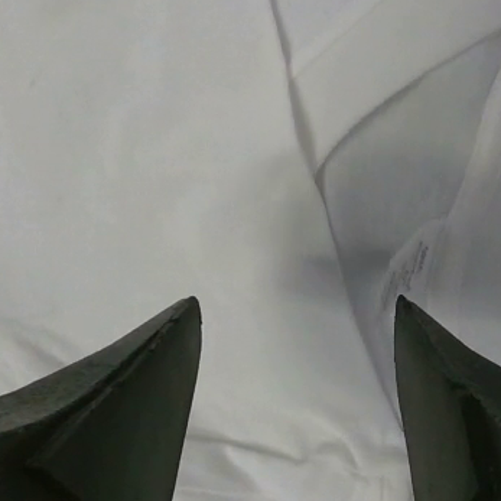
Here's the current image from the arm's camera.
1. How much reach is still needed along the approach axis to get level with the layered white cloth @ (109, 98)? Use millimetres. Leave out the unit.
64
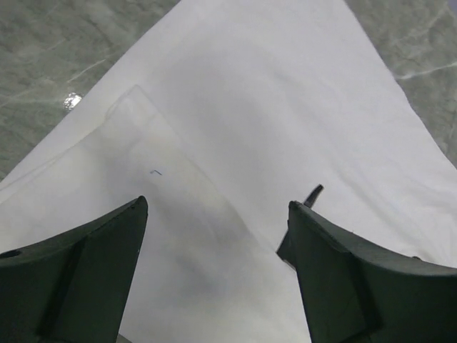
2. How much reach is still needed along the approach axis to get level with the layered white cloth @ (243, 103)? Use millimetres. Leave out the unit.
117
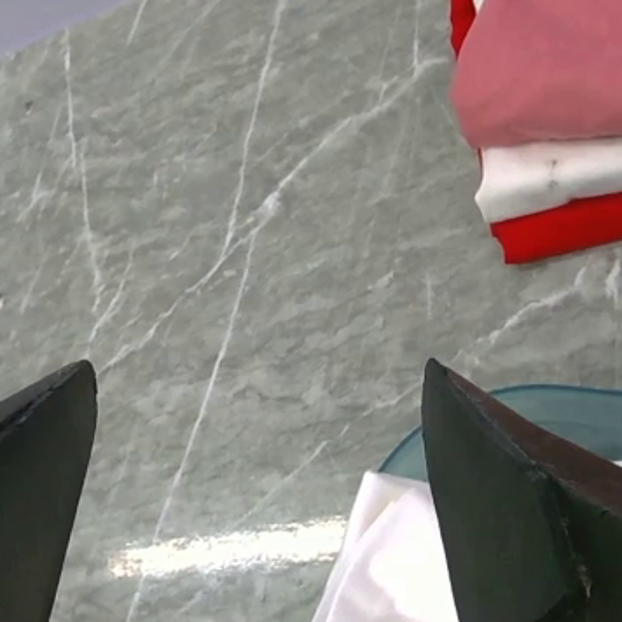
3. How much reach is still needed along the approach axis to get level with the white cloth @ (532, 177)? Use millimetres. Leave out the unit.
186
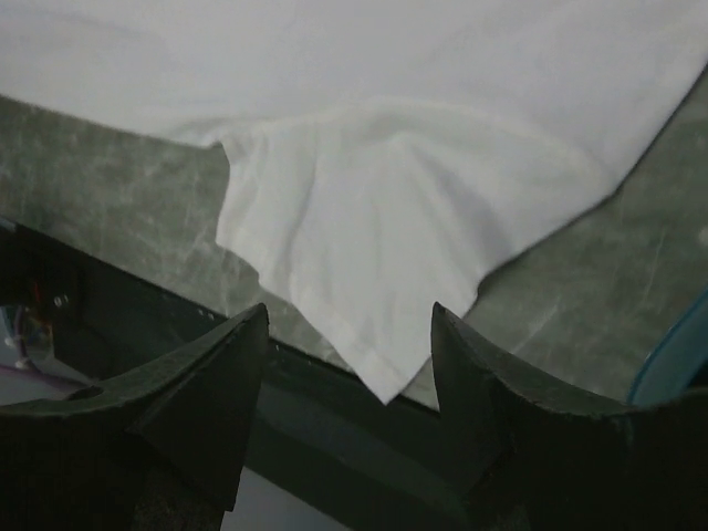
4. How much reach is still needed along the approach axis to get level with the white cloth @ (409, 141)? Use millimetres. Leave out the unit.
126
